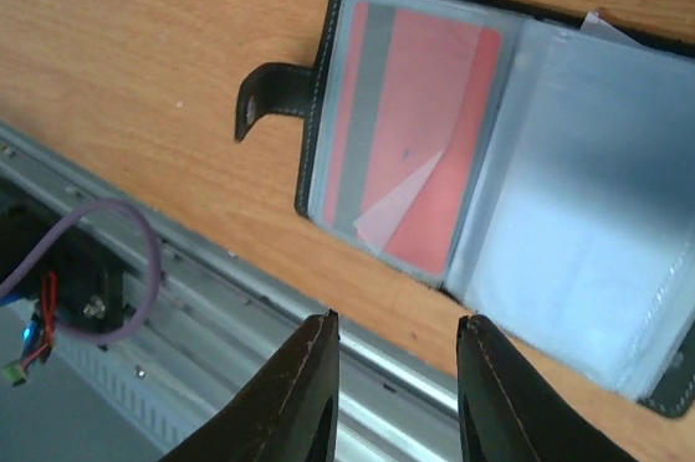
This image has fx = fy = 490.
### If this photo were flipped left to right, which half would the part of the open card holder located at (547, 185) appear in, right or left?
Left

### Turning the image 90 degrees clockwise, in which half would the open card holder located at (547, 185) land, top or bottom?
Bottom

